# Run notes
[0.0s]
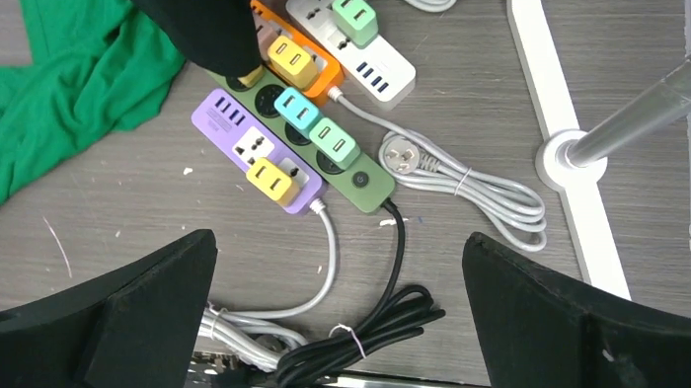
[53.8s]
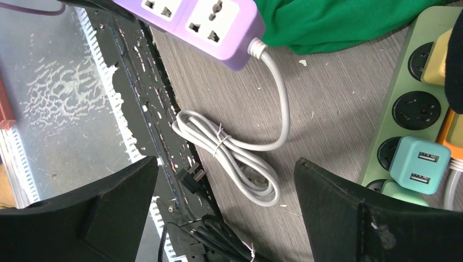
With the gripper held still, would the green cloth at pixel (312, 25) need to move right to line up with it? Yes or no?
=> no
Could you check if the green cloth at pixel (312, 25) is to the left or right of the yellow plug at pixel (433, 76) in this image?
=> left
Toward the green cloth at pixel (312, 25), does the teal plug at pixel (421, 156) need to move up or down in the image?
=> up
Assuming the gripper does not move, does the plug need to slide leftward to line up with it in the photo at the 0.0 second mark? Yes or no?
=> yes
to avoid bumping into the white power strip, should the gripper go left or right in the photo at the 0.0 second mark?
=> left
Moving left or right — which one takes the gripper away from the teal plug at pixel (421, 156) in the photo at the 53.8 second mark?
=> left
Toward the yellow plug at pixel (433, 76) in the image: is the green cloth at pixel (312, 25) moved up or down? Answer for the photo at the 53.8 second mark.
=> down
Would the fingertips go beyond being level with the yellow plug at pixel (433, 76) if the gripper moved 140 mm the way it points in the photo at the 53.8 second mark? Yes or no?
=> yes
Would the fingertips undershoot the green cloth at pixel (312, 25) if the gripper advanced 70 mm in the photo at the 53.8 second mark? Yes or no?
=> yes
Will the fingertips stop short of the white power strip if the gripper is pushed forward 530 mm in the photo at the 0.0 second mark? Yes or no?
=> no
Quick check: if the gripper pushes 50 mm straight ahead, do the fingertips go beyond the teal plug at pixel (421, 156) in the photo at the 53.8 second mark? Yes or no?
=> yes
